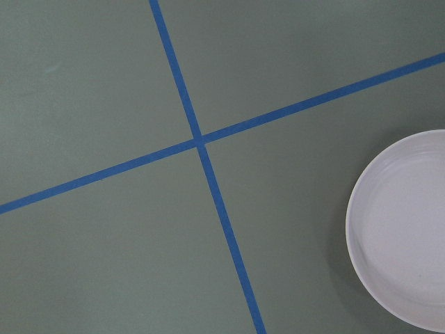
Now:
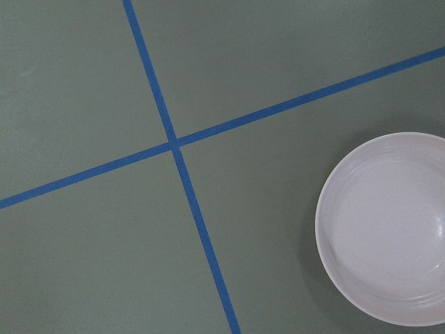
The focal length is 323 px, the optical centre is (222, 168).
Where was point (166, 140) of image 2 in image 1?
[191, 137]
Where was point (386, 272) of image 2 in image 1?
[420, 275]
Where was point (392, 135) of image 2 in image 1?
[429, 132]
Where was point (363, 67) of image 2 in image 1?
[397, 60]
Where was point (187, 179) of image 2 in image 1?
[212, 176]
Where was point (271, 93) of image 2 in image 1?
[299, 88]
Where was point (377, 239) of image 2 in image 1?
[410, 241]
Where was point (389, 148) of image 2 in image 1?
[425, 146]
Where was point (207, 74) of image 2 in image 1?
[233, 69]
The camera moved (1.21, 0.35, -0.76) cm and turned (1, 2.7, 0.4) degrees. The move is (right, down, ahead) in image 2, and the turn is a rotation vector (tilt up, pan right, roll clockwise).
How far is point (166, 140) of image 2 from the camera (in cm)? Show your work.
Match in image 1: (191, 137)
Lens distortion: small
Corrected for the turn = (191, 137) rotated by (-1, -2.7, -0.4) degrees = (175, 143)
Shift in x = 175 - 166 = 9 px, too small to triangulate
Depth by eye: about 38.1 cm
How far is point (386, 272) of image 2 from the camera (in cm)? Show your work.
Match in image 1: (420, 275)
Lens distortion: small
Corrected for the turn = (420, 275) rotated by (-1, -2.7, -0.4) degrees = (401, 277)
Shift in x = 401 - 386 = 15 px
Pixels from centre = 401 - 222 = 179 px
Depth = (focal length * move right - pixels from centre * move ahead) / shift = (323 * 1.21 - 179 * (-0.76)) / 15 = (390.83 - (-136.04)) / 15 = 526.87 / 15 = 35.1 cm
